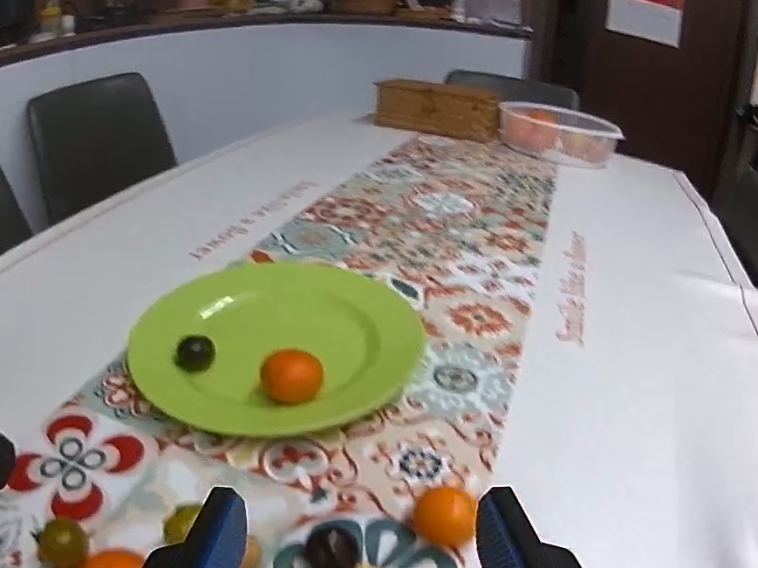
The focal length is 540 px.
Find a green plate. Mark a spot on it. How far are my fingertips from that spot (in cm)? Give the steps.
Where the fingertips would meet: pixel (366, 501), depth ≈ 12.9 cm
Green plate: pixel (301, 303), depth ≈ 44.8 cm
Forward = object depth − fingertip depth = 44.8 − 12.9 = 31.9 cm
Right of the fingertips ≈ -5.2 cm
Down from the fingertips ≈ -7.8 cm
Distance = √(forward² + right² + down²) = √(31.9² + (-5.2)² + (-7.8)²) = 33.2 cm
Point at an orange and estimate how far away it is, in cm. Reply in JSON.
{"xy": [444, 516], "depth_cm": 25.9}
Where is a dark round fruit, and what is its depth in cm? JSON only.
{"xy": [196, 352], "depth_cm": 36.3}
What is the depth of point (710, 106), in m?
1.828
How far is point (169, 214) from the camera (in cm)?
63.6
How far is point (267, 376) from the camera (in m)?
0.334
